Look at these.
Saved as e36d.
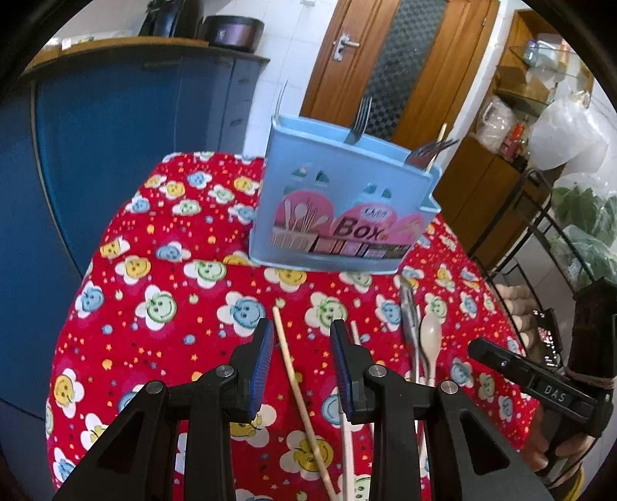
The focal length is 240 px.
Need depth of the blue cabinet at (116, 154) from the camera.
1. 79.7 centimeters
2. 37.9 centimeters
2. 37.9 centimeters
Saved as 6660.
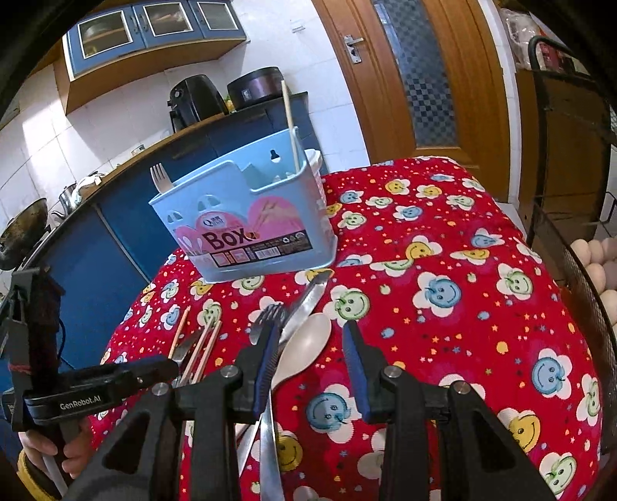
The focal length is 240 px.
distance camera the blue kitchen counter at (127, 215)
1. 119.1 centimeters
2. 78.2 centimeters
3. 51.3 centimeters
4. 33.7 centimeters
3. 51.3 centimeters
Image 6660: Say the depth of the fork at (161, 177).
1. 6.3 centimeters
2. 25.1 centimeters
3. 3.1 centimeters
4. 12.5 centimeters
2. 25.1 centimeters
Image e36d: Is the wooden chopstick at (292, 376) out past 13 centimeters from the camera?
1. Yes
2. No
1. Yes
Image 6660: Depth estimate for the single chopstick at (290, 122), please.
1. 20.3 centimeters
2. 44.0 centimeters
1. 20.3 centimeters
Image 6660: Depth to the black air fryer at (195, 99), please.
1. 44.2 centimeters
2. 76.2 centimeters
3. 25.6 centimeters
2. 76.2 centimeters
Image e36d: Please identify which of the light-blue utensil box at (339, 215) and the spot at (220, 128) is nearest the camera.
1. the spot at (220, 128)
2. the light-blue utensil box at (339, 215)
2. the light-blue utensil box at (339, 215)
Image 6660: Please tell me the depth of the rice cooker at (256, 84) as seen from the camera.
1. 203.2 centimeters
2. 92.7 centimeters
2. 92.7 centimeters
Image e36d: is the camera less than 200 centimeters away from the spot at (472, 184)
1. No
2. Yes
2. Yes
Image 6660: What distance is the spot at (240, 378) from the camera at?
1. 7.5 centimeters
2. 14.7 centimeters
1. 7.5 centimeters
